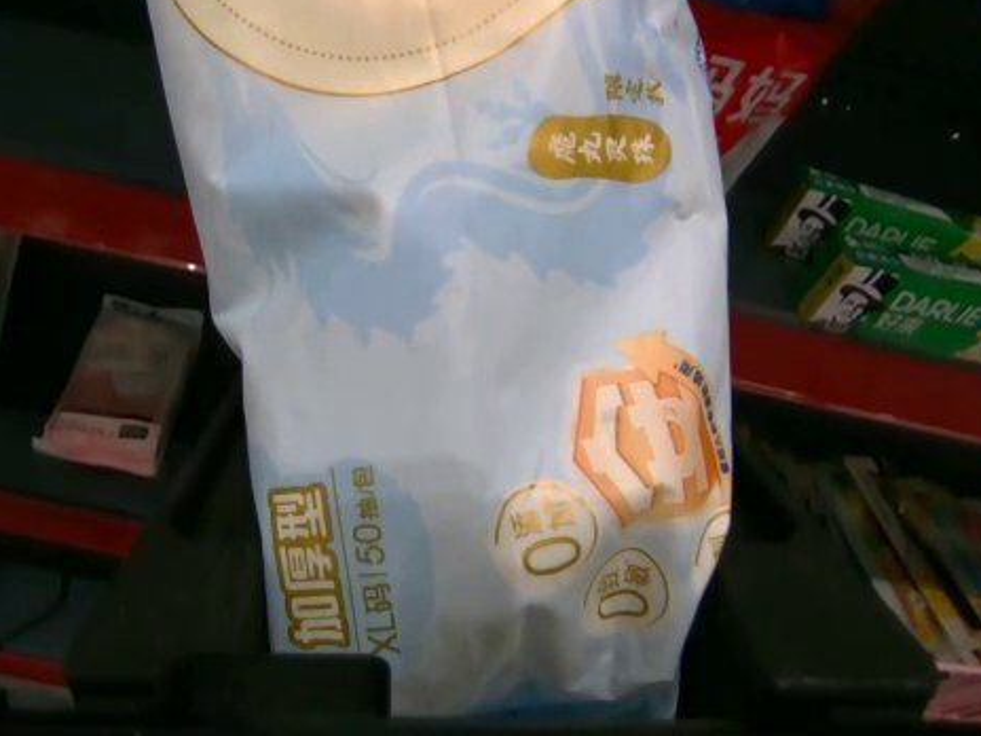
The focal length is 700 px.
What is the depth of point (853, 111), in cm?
59.2
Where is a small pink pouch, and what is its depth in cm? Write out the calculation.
Location: (108, 426)
Edges: (75, 367), (176, 399)
Size in the image = sqrt((176 - 75)^2 + (399 - 367)^2) = 106 px
Physical size ≈ 11.5 cm
Depth = focal length * physical size / size in the image = 700 * 11.5 / 106 = 75.9 cm
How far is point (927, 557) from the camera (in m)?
0.76
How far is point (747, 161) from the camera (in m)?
0.37
